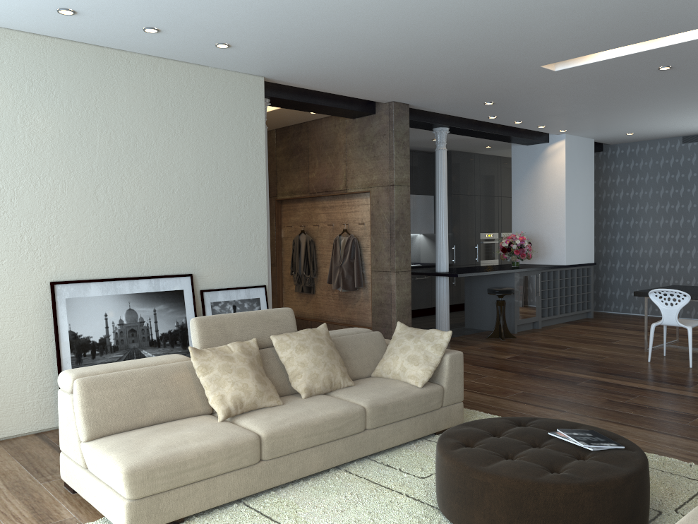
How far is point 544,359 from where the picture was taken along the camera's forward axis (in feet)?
23.5

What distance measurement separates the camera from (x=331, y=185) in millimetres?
8092

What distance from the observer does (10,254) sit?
460cm

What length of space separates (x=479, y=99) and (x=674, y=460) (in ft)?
14.9

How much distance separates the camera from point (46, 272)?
4.76 meters

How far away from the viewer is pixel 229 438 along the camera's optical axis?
3.36 metres

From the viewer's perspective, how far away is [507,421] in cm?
364

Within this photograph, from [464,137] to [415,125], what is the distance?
6.60ft

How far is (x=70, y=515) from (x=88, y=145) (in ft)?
9.33

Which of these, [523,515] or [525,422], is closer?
[523,515]

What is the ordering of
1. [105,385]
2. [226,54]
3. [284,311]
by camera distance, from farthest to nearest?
[226,54], [284,311], [105,385]

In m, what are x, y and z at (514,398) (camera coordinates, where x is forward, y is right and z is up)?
(5.51, 1.46, -1.20)

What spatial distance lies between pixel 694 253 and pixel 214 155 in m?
8.20

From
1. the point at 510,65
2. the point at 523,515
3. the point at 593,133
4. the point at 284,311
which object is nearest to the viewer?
the point at 523,515

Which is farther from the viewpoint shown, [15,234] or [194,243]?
[194,243]

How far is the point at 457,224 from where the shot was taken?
11.6m

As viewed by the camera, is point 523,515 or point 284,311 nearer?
point 523,515

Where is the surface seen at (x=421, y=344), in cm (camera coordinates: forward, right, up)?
(458, 53, -60)

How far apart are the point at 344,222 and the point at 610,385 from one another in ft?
12.3

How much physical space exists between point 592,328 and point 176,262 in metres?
6.65

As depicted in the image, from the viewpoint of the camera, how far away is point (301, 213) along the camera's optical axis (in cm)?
877

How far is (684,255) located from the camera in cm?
1027

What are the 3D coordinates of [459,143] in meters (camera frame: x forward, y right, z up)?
(10.70, 1.90, 2.02)
